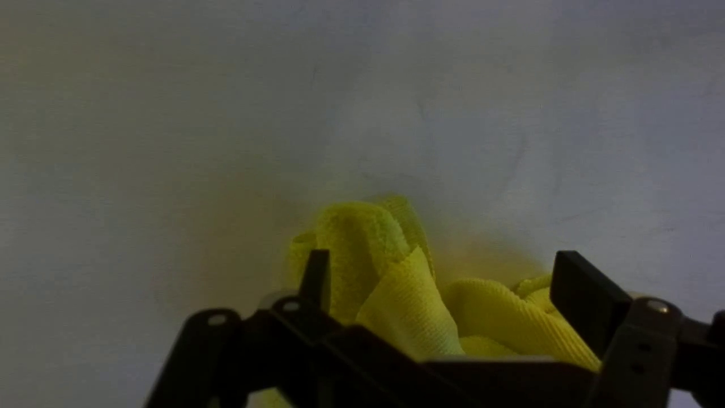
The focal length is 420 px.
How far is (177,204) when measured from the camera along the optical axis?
219 millimetres

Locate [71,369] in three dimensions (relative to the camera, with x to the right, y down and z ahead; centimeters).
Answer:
(-16.8, 9.3, 23.8)

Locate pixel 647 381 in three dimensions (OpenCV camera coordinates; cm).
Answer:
(5.5, 3.4, 8.0)

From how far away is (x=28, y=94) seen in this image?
211 millimetres

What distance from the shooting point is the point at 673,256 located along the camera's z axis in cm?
22.0

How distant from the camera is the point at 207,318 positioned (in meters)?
0.106

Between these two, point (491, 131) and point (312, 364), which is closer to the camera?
point (312, 364)

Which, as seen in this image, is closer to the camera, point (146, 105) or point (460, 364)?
point (460, 364)

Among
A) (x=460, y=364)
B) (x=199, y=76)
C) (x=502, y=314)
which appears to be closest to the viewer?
(x=460, y=364)

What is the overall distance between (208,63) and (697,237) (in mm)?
267

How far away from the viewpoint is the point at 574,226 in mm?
218

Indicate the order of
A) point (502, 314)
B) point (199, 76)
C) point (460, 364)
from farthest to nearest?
1. point (199, 76)
2. point (502, 314)
3. point (460, 364)

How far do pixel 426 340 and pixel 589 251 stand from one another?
11.2 cm

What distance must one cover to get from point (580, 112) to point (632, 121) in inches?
1.03

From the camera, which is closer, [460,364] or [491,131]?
[460,364]

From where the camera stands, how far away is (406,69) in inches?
8.06

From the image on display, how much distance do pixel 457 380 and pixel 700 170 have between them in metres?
0.204

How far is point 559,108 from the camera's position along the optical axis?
0.206 meters

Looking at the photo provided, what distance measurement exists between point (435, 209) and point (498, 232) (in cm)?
3.5

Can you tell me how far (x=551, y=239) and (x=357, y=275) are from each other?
0.356ft

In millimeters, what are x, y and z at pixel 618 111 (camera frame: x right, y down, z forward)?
(126, -47, 206)

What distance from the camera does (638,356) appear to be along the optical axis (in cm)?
8.8

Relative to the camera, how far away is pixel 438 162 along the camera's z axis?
21.2cm
